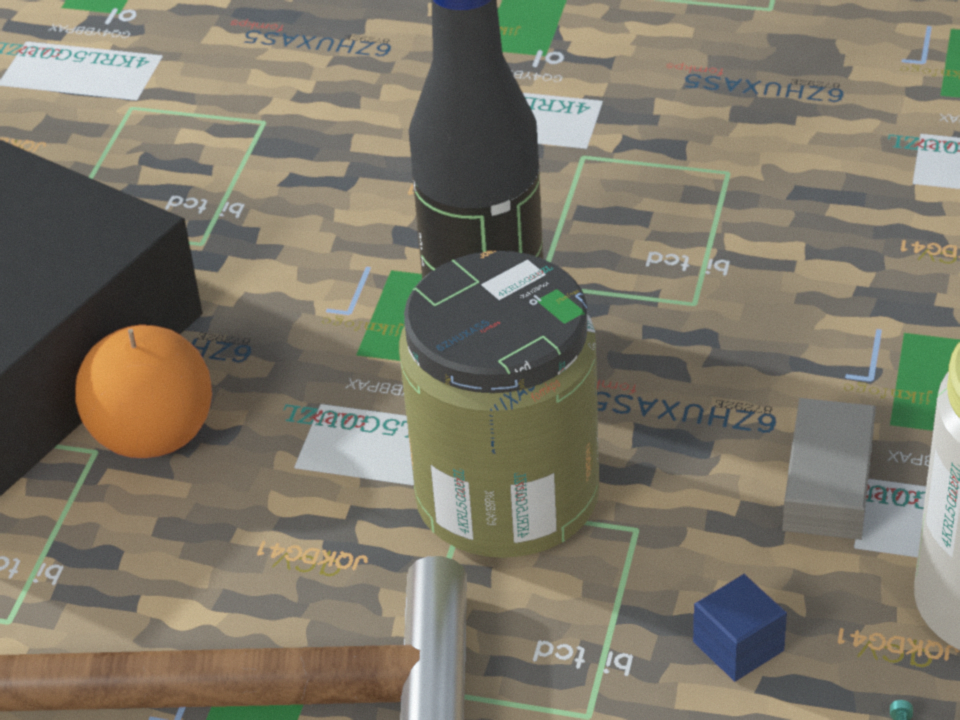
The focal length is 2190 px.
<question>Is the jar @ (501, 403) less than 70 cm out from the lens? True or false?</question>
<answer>false</answer>
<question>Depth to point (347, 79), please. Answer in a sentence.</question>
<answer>Measured from the camera, point (347, 79) is 128.2 cm away.</answer>
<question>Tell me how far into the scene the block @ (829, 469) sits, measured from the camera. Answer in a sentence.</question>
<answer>Measured from the camera, the block @ (829, 469) is 100.4 cm away.</answer>
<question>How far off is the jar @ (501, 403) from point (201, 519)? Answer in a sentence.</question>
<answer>Between point (201, 519) and the jar @ (501, 403), the distance is 18.2 cm.</answer>
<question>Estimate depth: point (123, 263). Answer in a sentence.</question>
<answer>From where the picture was taken, point (123, 263) is about 106.9 cm away.</answer>
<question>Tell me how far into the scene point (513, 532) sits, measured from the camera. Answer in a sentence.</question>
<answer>The range from the camera to point (513, 532) is 98.6 cm.</answer>
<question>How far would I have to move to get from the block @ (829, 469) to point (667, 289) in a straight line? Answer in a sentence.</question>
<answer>The distance of the block @ (829, 469) from point (667, 289) is about 16.8 cm.</answer>
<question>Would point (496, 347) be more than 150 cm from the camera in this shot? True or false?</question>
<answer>false</answer>
